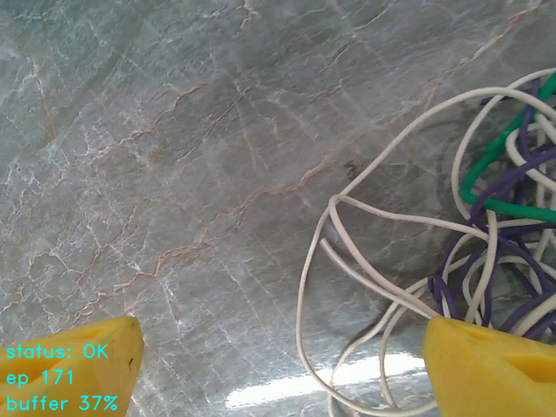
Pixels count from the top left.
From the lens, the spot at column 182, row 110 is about 14 cm away.
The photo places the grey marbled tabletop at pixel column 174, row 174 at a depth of 14 cm.
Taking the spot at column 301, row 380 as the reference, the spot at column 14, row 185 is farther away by 3 cm.
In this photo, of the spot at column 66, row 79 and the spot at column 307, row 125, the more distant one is the spot at column 66, row 79.
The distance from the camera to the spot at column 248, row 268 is 14 cm.
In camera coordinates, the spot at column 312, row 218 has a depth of 13 cm.
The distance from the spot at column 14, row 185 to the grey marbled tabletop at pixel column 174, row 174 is 9 cm.
